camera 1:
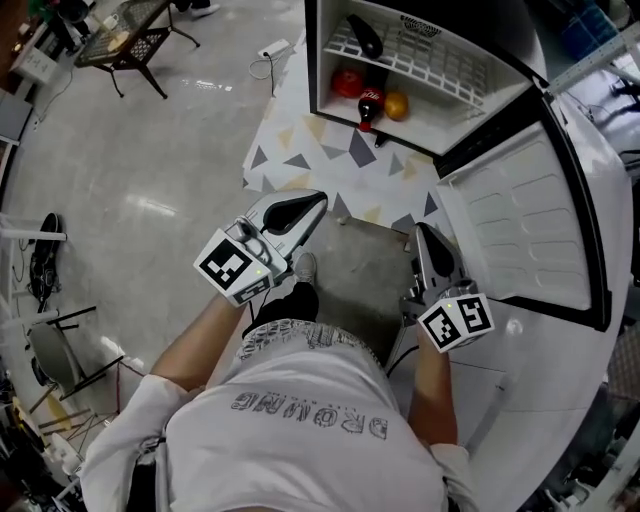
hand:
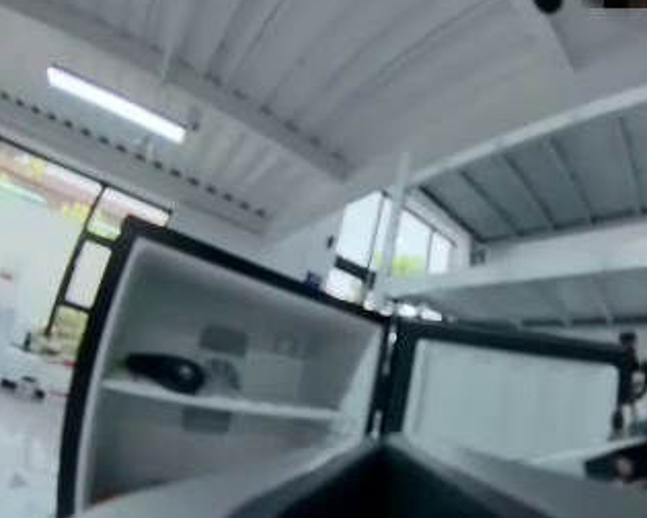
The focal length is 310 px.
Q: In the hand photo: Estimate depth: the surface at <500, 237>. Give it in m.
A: 1.31 m.
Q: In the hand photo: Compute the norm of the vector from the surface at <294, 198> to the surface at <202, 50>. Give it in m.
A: 1.94 m.
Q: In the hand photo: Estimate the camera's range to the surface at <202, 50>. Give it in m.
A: 1.96 m.
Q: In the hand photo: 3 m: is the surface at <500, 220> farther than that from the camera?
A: No.
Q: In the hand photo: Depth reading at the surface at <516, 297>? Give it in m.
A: 0.74 m.
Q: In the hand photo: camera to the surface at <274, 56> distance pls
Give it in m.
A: 1.91 m.
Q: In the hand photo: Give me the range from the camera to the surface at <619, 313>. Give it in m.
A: 0.71 m.
